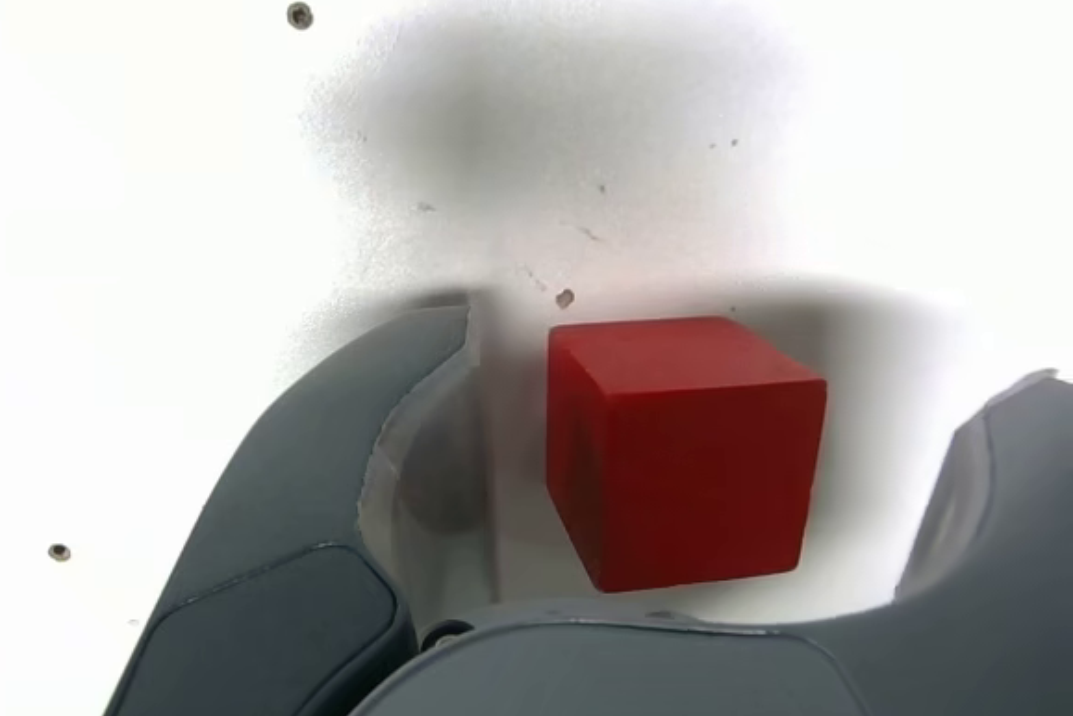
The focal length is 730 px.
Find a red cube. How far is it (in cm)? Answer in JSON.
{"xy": [684, 453], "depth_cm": 12.8}
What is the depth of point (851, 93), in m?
0.149
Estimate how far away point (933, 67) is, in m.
0.150
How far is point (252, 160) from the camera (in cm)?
13.7
